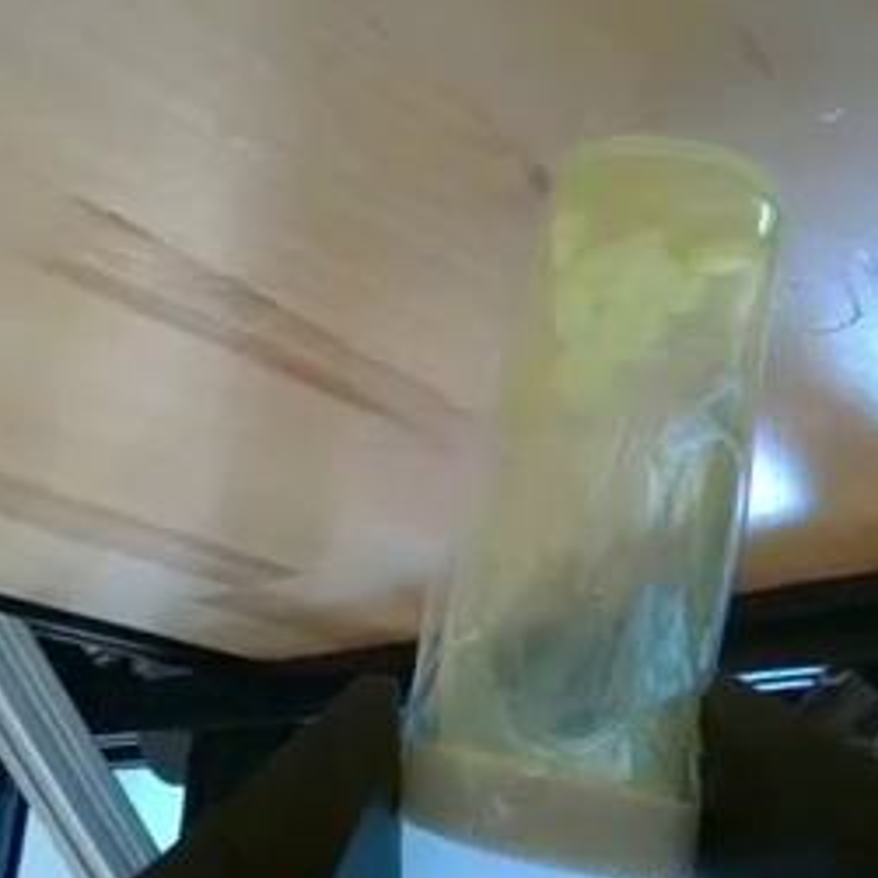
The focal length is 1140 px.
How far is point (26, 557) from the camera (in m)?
0.277
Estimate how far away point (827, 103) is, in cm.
11.0
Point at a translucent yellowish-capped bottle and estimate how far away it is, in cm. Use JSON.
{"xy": [578, 599], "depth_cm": 10.4}
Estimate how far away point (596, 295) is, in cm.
11.1
